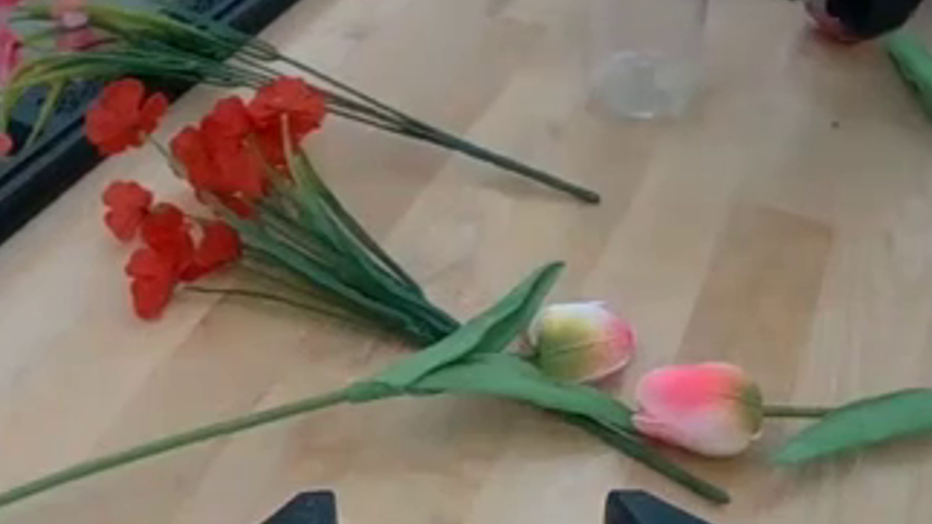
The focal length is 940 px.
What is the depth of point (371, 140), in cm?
49.6
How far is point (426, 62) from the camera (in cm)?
55.4
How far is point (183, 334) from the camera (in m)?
0.398
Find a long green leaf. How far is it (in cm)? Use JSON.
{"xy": [918, 409], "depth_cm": 35.4}
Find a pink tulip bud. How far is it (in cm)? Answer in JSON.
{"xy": [701, 400], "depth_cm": 33.4}
